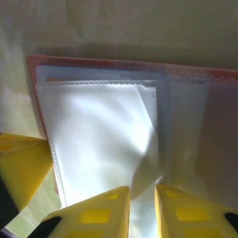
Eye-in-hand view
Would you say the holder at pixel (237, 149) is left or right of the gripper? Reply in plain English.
With respect to the fingers, the holder at pixel (237, 149) is located on the right.
